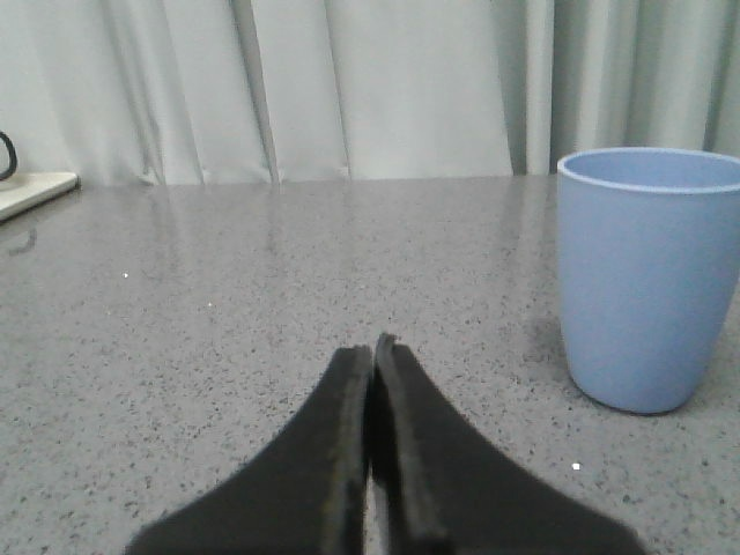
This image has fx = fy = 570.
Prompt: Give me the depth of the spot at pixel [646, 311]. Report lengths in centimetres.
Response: 22.9 centimetres

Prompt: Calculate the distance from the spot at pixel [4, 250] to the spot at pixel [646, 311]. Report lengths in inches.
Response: 20.6 inches

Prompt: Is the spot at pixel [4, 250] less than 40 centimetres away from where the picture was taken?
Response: No

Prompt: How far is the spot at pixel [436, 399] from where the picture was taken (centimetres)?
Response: 9.4 centimetres

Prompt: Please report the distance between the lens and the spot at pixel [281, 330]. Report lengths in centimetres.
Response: 34.5 centimetres

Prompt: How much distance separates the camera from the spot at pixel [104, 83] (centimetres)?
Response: 66.8 centimetres

